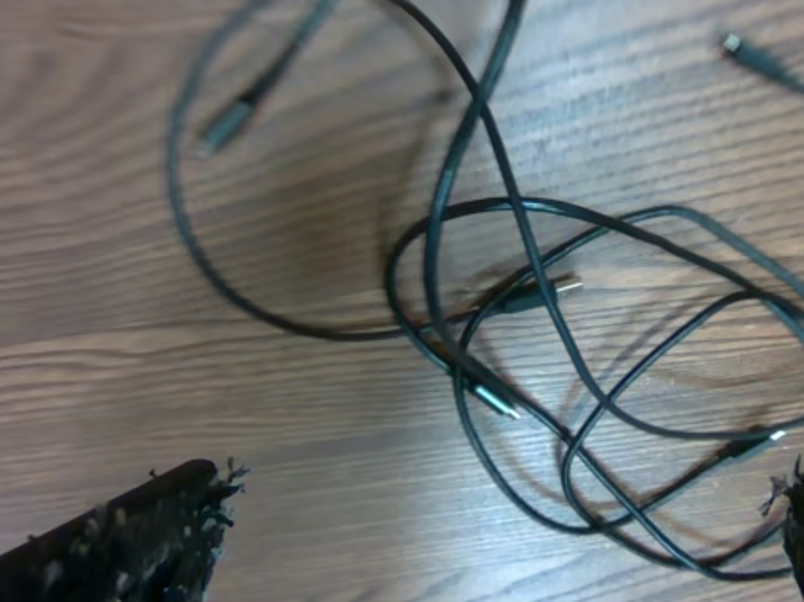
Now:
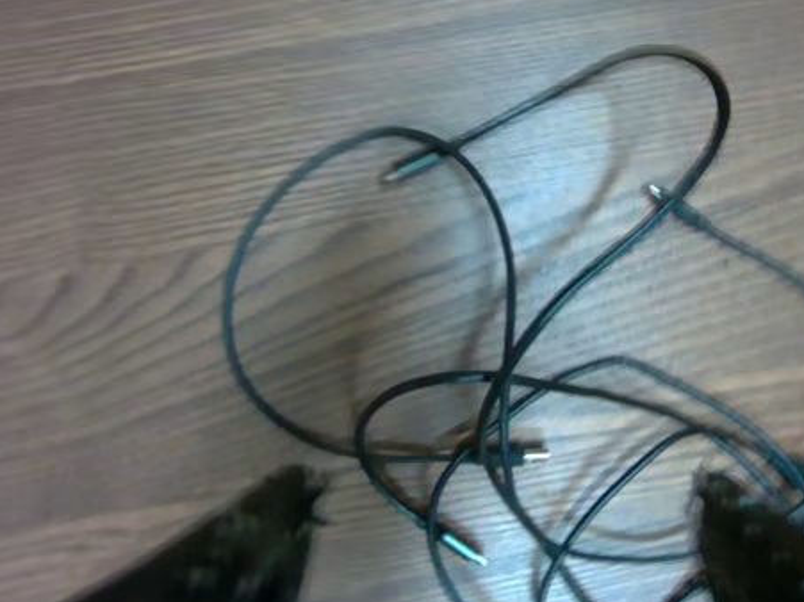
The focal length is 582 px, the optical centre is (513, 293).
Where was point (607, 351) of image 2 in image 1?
[666, 198]
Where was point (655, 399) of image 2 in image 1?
[712, 257]
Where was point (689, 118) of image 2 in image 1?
out of view
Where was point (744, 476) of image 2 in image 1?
[797, 349]
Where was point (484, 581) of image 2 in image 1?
[507, 435]
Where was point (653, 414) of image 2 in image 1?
[708, 272]
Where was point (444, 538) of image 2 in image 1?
[474, 387]
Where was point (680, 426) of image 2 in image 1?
[736, 289]
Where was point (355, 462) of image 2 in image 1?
[382, 299]
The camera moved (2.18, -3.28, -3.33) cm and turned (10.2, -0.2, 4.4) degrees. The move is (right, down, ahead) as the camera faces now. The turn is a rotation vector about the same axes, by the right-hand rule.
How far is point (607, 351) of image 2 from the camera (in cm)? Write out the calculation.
Same point in image 1: (666, 198)
Lens distortion: small
Without the rotation = (666, 198) rotated by (-10.2, 0.2, -4.4) degrees = (662, 291)
Parallax in y = 291 - 351 = -60 px
Pixels from centre = 291 - 293 = -2 px
Depth = (focal length * move down - pixels from centre * move ahead) / parallax = (582 * (-3.28) - (-2) * (-3.33)) / (-60) = (-1908.96 - 6.66) / (-60) = -1915.62 / (-60) = 31.9 cm
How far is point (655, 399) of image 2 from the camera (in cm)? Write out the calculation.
Same point in image 1: (712, 257)
Lens distortion: small
Without the rotation = (712, 257) rotated by (-10.2, 0.2, -4.4) degrees = (715, 346)
Parallax in x = 715 - 655 = 60 px
Pixels from centre = 715 - 513 = 202 px
Depth = (focal length * move right - pixels from centre * move ahead) / parallax = (582 * 2.18 - 202 * (-3.33)) / 60 = (1268.76 - (-672.66)) / 60 = 1941.42 / 60 = 32.4 cm
